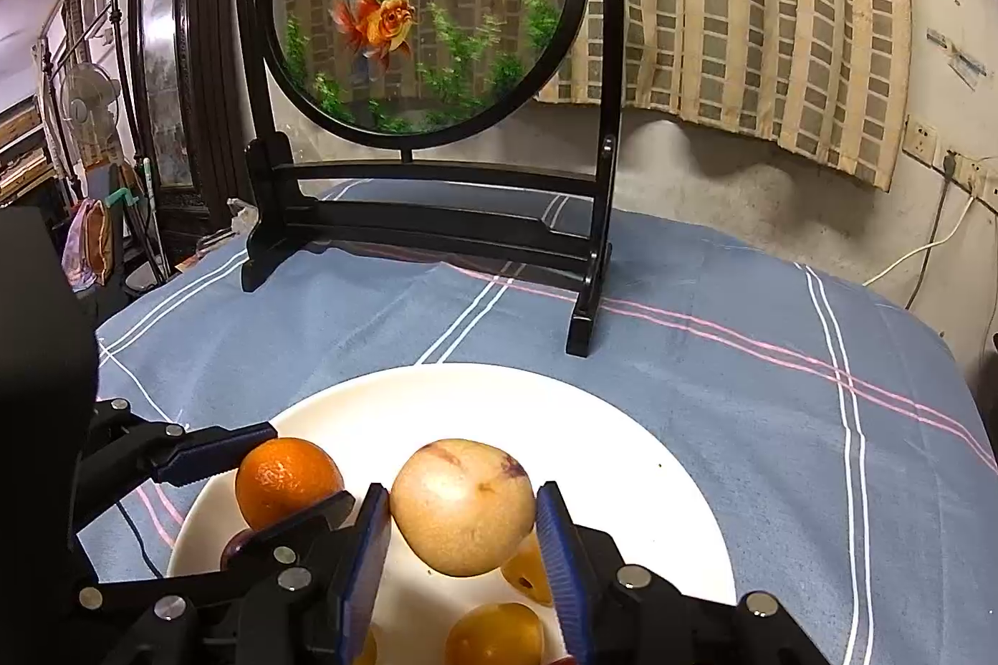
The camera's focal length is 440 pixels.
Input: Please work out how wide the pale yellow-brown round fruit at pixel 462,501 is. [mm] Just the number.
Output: 38
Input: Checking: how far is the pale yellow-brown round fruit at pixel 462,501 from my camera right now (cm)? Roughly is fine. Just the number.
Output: 11
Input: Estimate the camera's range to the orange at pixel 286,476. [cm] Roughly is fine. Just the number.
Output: 16
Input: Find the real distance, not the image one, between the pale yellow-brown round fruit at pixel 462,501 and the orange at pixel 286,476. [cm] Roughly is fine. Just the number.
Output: 8
